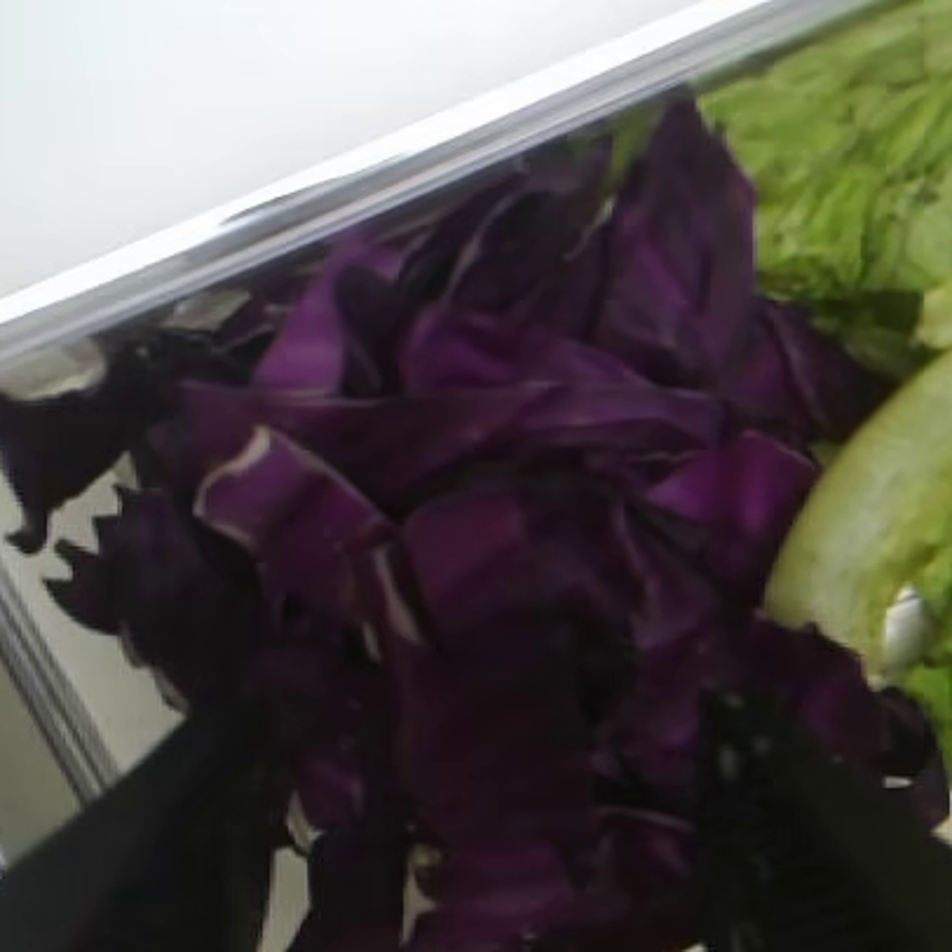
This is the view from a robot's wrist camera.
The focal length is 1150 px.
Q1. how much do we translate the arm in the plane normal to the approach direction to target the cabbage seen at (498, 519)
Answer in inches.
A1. Relative to where the gripper currently aims, the cabbage seen at (498, 519) lies 0.1 in to the right and 0.7 in up.

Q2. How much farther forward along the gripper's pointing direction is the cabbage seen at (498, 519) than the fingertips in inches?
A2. The approach depth from the fingertips to the cabbage seen at (498, 519) is about 1.0 in.

